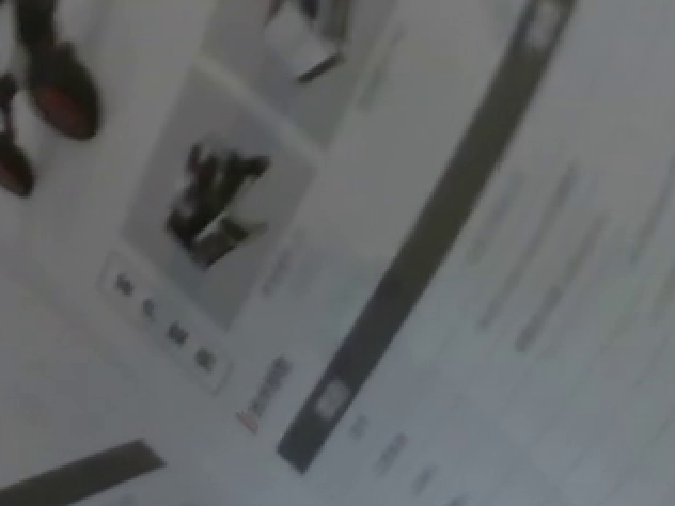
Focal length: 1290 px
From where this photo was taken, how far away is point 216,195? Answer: 29.9 cm.
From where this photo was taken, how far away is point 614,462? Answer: 27.3 cm.
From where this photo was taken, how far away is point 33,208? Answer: 30.9 cm.
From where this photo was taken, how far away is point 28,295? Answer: 30.6 cm.
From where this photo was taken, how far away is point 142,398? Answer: 29.5 cm.
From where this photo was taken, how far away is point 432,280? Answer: 28.9 cm.
